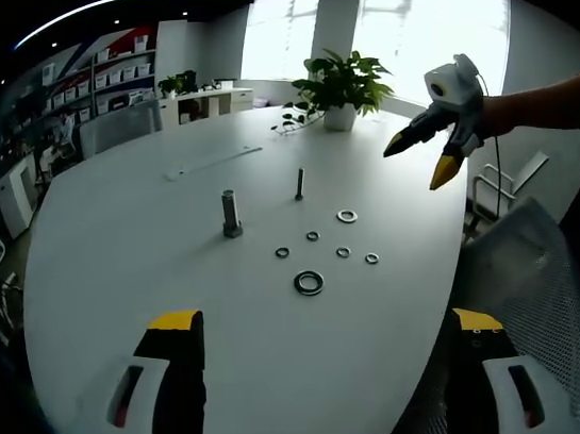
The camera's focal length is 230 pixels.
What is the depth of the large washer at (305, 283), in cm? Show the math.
Real size: about 3.5 cm
Edge pixels: (294, 283), (324, 283)
Size in pixels = 324 - 294 = 30 px
Depth = focal length * real size / size in pixels = 230 * 3.5 / 30 = 26.8 cm
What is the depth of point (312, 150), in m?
0.655
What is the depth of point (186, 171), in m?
0.471
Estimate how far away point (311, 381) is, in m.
0.165
